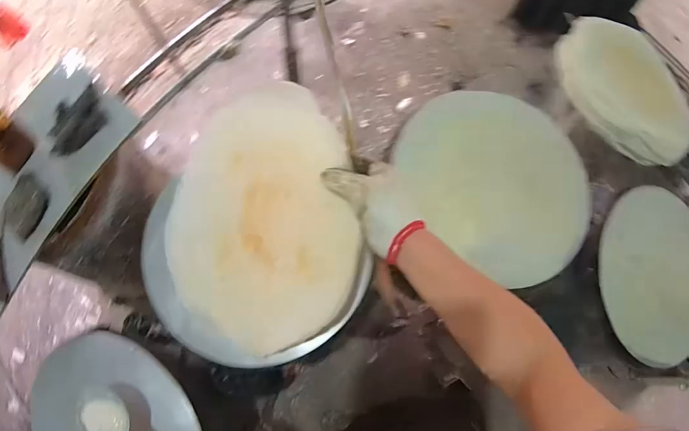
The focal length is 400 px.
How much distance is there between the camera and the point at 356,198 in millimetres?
423

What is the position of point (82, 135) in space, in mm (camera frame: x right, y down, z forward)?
(-468, -141, 584)

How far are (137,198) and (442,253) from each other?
2.169 ft

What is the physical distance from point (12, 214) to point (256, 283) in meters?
0.500

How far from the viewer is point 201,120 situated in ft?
5.283

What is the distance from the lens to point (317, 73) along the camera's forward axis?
1.744 metres

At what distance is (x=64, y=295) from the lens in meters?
1.383

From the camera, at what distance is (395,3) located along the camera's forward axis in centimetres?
196.5

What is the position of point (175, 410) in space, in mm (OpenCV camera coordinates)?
(-276, 314, 543)

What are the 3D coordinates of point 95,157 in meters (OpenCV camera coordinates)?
(-0.436, -0.100, 0.589)

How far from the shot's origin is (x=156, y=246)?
2.119 ft

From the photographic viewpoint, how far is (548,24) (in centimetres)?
173.4

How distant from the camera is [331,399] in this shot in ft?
4.149

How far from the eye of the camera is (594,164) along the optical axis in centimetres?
145.6
